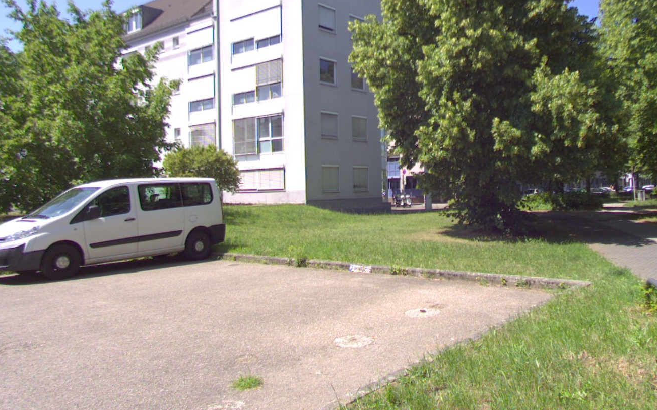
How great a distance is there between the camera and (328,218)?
73.4 feet

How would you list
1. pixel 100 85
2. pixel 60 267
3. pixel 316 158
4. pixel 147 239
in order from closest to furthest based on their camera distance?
pixel 60 267, pixel 147 239, pixel 100 85, pixel 316 158

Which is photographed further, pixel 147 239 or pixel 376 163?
pixel 376 163

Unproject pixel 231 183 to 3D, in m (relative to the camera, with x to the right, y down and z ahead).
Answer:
(-5.18, -1.17, 27.70)

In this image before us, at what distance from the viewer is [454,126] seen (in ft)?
40.3

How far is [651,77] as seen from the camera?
13.2 metres

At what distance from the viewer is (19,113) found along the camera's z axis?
16934 mm

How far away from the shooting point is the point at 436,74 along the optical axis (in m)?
12.7

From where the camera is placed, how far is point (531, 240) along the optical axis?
12756mm

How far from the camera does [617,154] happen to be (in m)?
12.9

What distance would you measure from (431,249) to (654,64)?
323 inches

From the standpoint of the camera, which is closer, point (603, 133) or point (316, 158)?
point (603, 133)

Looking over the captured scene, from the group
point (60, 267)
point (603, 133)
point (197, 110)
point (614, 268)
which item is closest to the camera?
point (614, 268)

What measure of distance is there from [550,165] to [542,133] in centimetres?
139

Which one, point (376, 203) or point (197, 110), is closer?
point (376, 203)

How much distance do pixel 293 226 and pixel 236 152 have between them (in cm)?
1396

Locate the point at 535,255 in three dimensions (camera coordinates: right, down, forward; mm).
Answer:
(3988, 956, 9415)

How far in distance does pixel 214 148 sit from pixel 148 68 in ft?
26.7

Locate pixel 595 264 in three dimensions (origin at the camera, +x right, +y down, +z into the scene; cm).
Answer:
(451, 99, 821)

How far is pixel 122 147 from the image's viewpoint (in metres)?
18.2

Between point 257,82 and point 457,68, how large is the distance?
19.5 m

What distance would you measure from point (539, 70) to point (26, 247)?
11.6 meters

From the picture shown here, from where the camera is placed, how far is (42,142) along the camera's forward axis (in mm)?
17494
